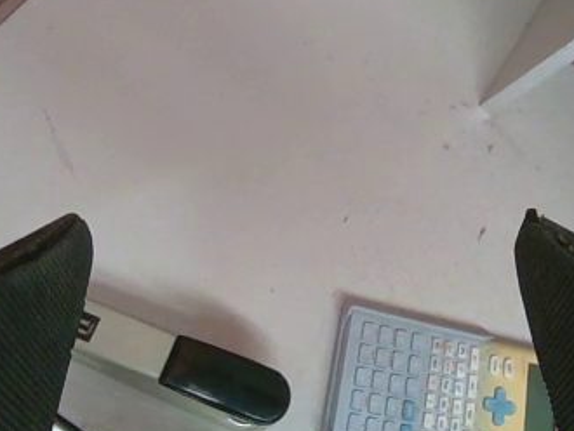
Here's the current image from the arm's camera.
How far from the camera would you say the spot at (202, 317) is? In centimeters, please.
Answer: 40.4 centimetres
Straight-line distance, the spot at (199, 129) to the stapler near (190, 376)? In centimeters, please.
Answer: 15.7 centimetres
Is the spot at (366, 369) or is the spot at (467, 54) the farther one from the camera?
Answer: The spot at (467, 54)
Compute the depth of the stapler near (190, 376) in camera coordinates. In centimeters, please.
Answer: 34.4 centimetres
Length of the straight line joining the spot at (108, 207) and the spot at (202, 317)? In centimeters, please.
Answer: 8.4 centimetres
What's the depth to the spot at (199, 129)? In centimeters, please.
Answer: 42.8 centimetres
